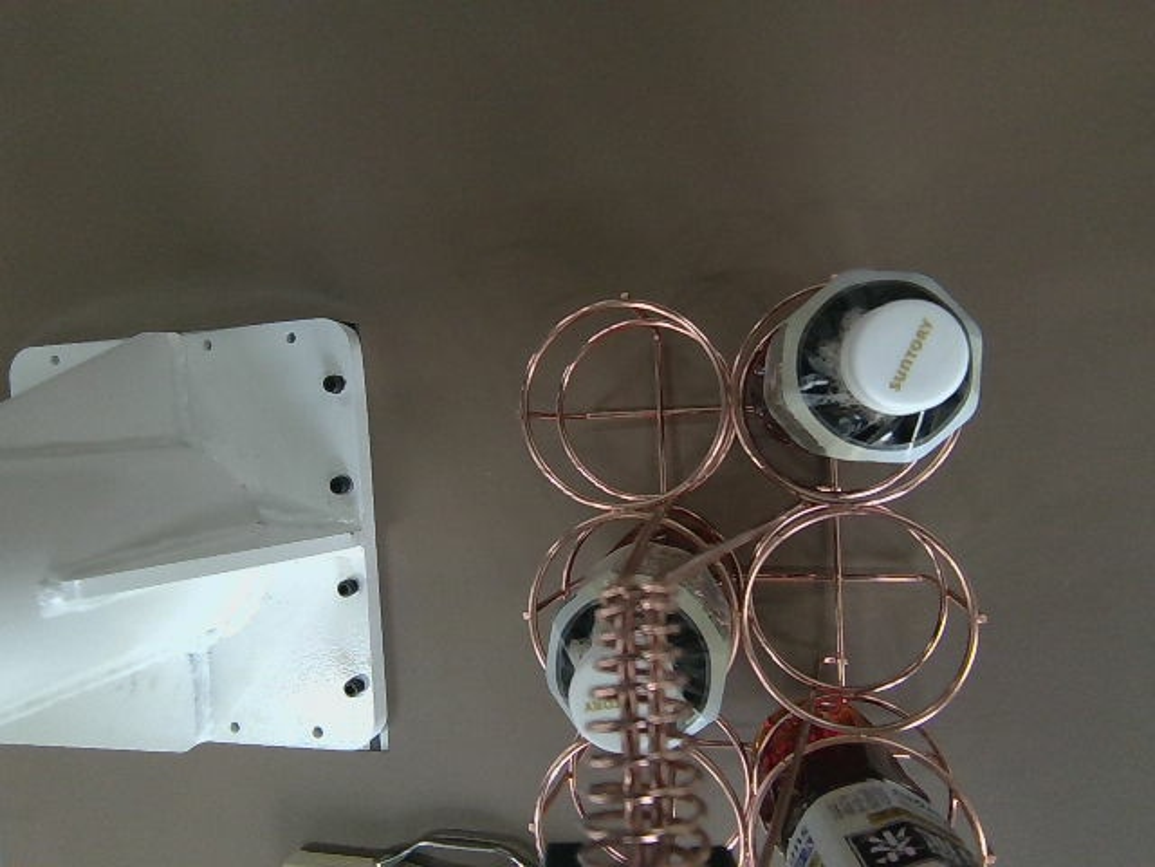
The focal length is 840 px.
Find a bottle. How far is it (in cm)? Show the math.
Pixel: (872, 365)
Edge pixels: (866, 459), (878, 271)
Apparent size = sqrt((878 - 866)^2 + (459 - 271)^2) = 188 px
Real size ≈ 5.8 cm
Distance = focal length * real size / apparent size = 840 * 5.8 / 188 = 25.9 cm
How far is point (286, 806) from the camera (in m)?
0.525
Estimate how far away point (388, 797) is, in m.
0.506
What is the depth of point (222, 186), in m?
0.516
